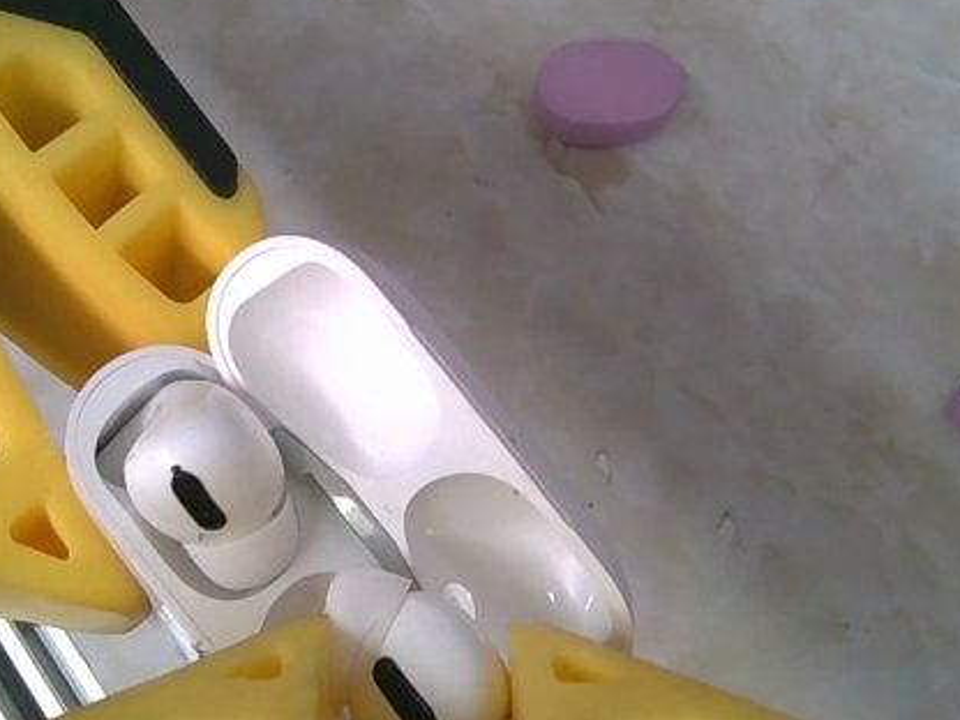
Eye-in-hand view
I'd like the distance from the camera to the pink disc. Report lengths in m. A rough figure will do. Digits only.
0.37
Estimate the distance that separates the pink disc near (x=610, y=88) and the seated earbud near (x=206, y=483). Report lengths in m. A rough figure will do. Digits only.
0.32
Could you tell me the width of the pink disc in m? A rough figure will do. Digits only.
0.06
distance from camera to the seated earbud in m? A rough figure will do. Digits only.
0.09
